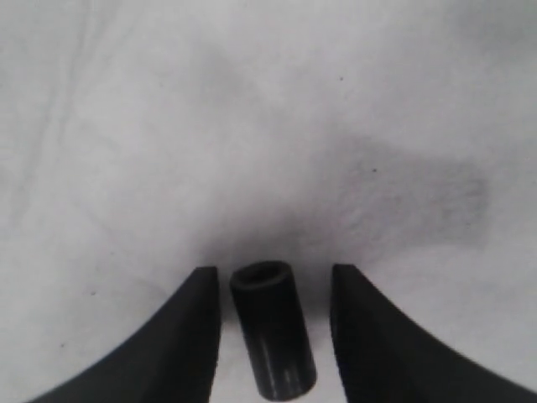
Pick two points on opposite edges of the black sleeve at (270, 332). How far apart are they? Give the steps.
Physical size ≈ 1.6 cm
Edges: (245, 339), (303, 323)
Size in the image = sqrt((303 - 245)^2 + (339 - 323)^2) = 60 px
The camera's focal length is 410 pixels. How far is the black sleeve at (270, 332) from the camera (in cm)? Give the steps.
Distance from the camera = focal length * physical size / size in the image = 410 * 1.6 / 60 = 10.9 cm
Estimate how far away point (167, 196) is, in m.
0.12
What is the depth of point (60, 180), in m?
0.11
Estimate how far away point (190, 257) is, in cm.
12.1
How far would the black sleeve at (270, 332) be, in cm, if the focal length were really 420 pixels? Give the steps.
Distance from the camera = focal length * physical size / size in the image = 420 * 1.6 / 60 = 11.2 cm
